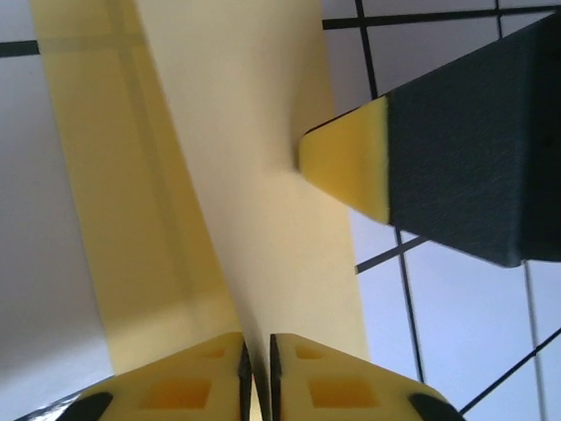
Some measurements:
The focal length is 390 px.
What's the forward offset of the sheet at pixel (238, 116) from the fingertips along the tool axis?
6.8 cm.
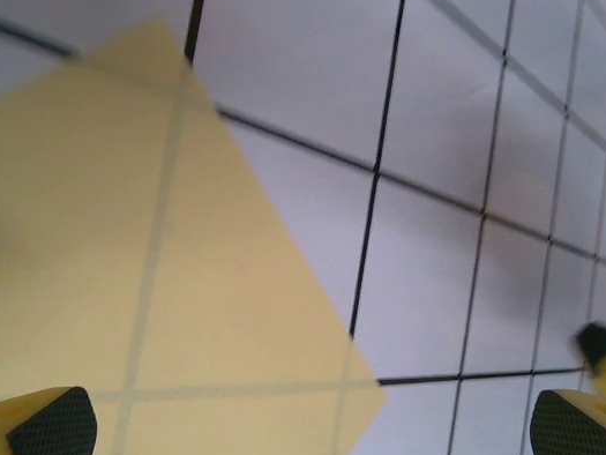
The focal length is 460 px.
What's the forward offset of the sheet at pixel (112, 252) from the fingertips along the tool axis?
5.7 cm.
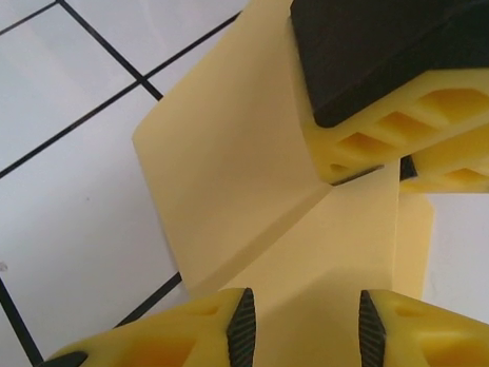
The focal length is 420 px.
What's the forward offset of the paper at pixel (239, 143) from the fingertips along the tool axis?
10.1 cm.
